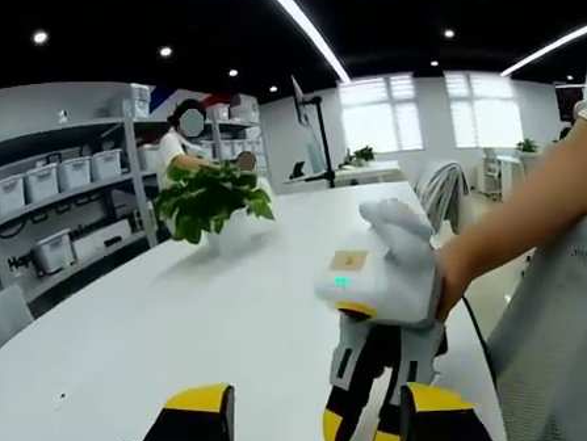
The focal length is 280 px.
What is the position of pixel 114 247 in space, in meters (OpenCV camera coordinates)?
(-1.508, 0.162, 1.981)

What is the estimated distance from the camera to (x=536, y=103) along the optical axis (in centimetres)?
390.8

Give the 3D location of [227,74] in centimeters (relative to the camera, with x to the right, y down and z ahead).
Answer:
(-121.8, -261.3, 436.3)

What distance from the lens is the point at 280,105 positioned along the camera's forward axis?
5784mm

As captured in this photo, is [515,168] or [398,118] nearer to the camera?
[515,168]

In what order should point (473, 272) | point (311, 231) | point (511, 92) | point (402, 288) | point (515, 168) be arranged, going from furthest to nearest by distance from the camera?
point (511, 92) → point (515, 168) → point (311, 231) → point (473, 272) → point (402, 288)

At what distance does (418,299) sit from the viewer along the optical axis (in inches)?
5.87

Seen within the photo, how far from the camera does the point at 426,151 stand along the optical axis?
510.7cm

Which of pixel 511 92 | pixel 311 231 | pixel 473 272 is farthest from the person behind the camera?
pixel 511 92

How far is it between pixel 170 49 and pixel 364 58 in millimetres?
3402

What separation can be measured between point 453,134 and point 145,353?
19.640 feet

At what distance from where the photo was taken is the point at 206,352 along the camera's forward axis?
36.2 centimetres

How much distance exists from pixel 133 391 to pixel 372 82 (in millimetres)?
6109

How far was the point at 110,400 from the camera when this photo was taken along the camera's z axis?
26.7 centimetres

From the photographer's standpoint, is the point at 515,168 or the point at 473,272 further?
the point at 515,168

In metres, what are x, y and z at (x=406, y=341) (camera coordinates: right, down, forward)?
(0.078, 0.084, 0.169)

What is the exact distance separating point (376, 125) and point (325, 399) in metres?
5.781

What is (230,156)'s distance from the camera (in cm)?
386.5

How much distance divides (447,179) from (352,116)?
16.279 ft

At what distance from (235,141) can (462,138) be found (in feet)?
14.244

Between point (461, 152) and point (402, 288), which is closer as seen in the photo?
point (402, 288)

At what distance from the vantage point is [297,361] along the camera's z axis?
31.1cm

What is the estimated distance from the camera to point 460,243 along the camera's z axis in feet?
0.738
